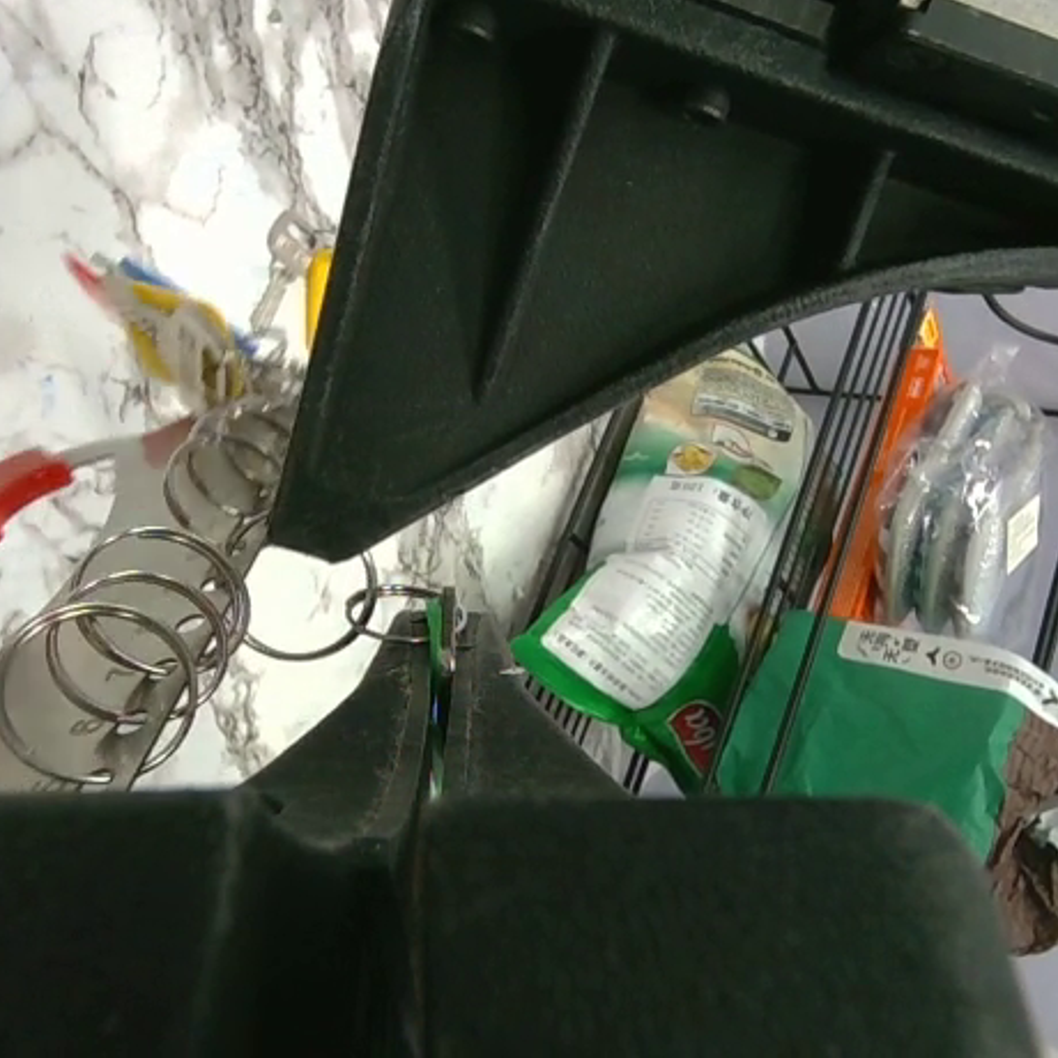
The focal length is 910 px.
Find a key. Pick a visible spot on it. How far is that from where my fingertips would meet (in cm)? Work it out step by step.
Where the fingertips would meet: at (452, 630), depth ≈ 14.9 cm
Key: at (290, 235), depth ≈ 37.2 cm
Forward = object depth - fingertip depth = 37.2 - 14.9 = 22.3 cm
Right of the fingertips ≈ -7.6 cm
Down from the fingertips ≈ -13.3 cm
Straight-line distance = √(forward² + right² + down²) = √(22.3² + (-7.6)² + (-13.3)²) = 27.1 cm
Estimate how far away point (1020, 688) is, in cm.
37.5
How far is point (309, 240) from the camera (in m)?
0.379
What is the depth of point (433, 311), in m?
0.118
